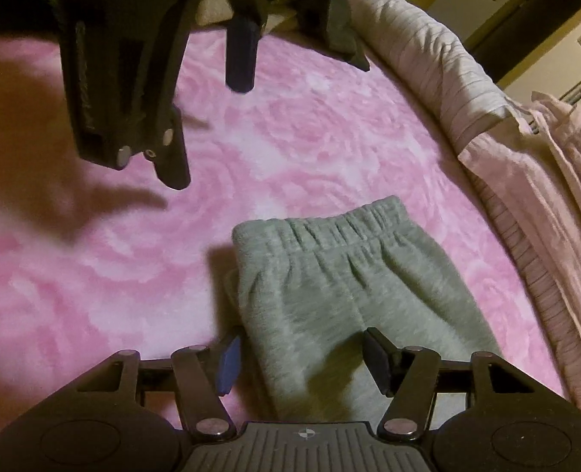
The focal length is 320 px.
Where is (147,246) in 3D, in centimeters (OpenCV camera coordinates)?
(-7.1, 0.4, 15.1)

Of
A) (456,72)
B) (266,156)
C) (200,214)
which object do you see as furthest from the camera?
(456,72)

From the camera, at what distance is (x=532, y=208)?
35.0 cm

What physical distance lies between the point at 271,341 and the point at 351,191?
16.7 centimetres

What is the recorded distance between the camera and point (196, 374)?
0.078m

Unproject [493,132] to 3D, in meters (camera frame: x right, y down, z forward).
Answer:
(0.290, -0.157, 0.387)

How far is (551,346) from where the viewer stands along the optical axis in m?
0.354

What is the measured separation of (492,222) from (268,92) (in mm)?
359

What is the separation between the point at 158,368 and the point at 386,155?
310mm

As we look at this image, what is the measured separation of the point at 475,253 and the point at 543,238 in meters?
0.126

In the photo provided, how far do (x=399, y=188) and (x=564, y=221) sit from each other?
0.265 metres

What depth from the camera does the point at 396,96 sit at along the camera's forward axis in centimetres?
45.9

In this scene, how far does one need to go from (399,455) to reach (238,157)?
7.80 inches

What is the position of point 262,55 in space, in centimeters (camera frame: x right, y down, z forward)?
(-3.0, -19.1, 30.5)

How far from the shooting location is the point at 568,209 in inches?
12.73

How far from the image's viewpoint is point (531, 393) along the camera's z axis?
0.056 m

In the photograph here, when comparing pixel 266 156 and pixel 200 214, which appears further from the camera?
pixel 266 156

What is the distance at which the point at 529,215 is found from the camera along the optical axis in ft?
1.169

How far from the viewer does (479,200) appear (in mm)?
422

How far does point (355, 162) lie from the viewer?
0.941ft

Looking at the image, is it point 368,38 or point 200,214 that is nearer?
point 200,214

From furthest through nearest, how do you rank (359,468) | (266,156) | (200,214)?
(266,156) > (200,214) > (359,468)
